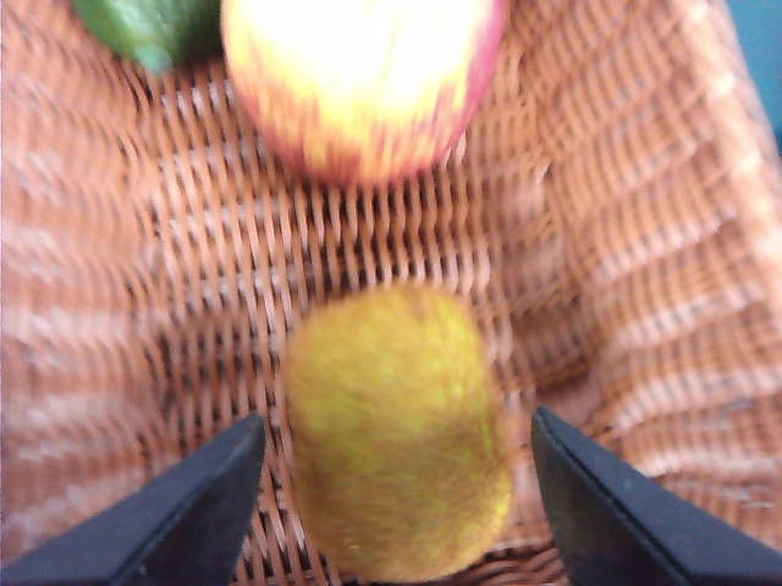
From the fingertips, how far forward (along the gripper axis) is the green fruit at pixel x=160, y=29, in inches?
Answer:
Approx. 2.5 in.
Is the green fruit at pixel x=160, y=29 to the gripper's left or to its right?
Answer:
Confirmed: left.
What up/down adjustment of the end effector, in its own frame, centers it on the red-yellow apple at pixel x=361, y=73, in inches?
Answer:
Move the gripper 2.9 in up.
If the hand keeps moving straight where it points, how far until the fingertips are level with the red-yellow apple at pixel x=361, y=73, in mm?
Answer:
Roughly 25 mm ahead of the tips.
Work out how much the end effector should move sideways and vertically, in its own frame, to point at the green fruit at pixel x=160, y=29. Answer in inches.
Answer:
Shift 2.6 in left and 3.4 in up.
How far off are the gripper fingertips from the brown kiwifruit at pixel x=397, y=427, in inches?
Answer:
It's 0.2 in.
